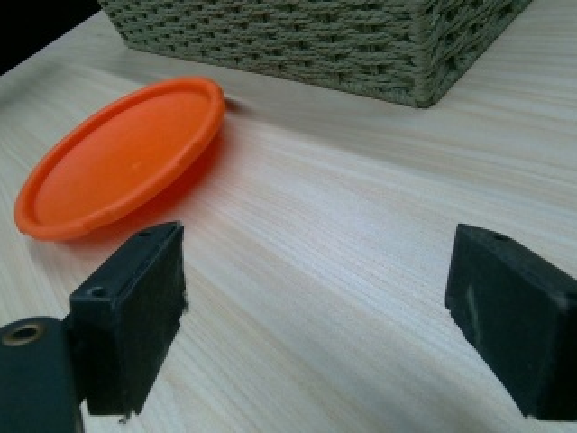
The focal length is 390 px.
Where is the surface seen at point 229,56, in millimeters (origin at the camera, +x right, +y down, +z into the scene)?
(-46, -125, 305)

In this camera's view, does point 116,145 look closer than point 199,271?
No

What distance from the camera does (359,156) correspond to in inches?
8.03

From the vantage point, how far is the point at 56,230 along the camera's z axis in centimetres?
20.9

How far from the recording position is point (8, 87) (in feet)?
1.659

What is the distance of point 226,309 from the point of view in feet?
0.555

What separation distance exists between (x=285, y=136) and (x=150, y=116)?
0.398 feet

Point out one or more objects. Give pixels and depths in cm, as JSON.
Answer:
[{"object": "plate", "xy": [119, 156], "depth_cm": 27.5}, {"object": "basket", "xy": [320, 42], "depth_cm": 22.6}]

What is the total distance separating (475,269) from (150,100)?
0.284 m

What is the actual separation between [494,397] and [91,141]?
0.305m

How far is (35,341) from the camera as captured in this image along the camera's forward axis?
0.059m

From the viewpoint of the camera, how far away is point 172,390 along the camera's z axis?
15.3cm

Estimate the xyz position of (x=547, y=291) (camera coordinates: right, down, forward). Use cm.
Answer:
(4.3, 1.3, 6.7)

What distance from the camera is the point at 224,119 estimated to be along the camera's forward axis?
27.0 cm

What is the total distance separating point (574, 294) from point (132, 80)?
1.294 feet

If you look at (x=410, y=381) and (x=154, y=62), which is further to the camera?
(x=154, y=62)

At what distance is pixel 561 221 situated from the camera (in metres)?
0.147

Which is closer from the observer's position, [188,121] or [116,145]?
[188,121]
